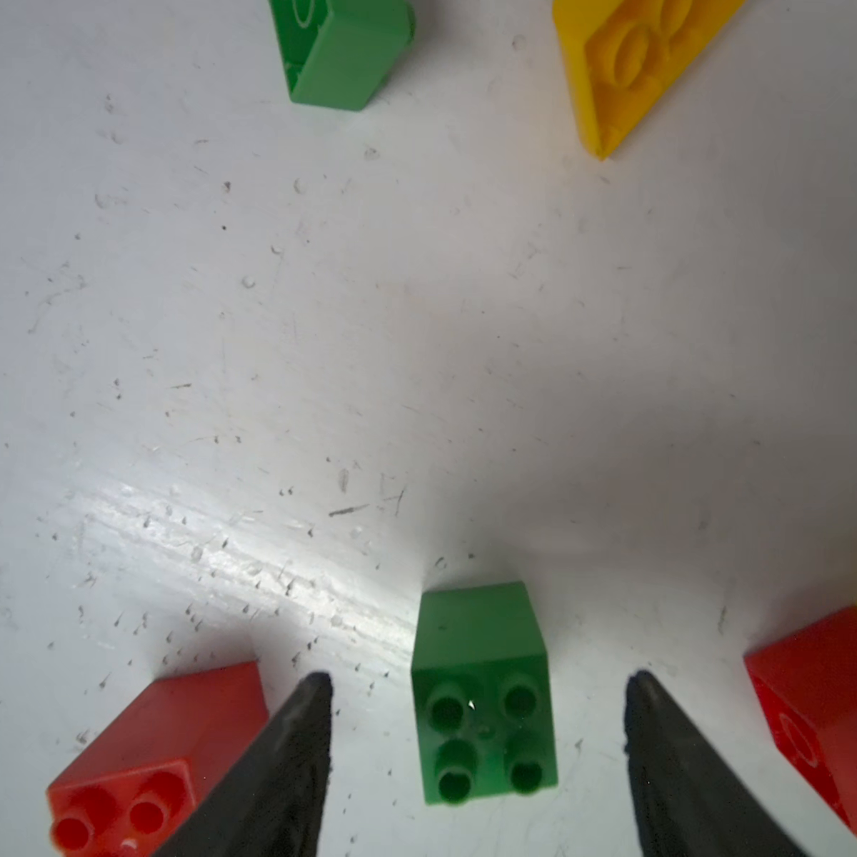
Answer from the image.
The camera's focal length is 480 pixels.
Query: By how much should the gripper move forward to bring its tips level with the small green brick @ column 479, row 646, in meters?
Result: 0.018 meters
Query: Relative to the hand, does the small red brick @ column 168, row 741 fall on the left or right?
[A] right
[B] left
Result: B
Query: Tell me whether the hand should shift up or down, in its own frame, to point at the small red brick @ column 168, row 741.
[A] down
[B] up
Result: A
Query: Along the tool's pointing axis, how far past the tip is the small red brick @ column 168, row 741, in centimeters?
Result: 0.8 centimeters
